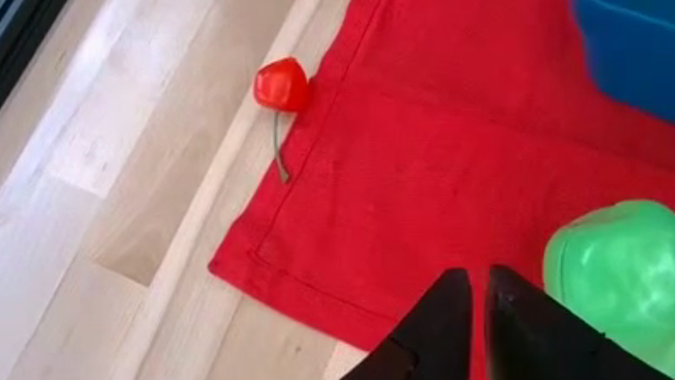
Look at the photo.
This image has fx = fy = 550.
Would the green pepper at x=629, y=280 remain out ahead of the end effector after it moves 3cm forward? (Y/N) Y
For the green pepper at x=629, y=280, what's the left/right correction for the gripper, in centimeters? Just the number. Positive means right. 5.3
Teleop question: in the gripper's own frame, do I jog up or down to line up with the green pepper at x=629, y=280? down
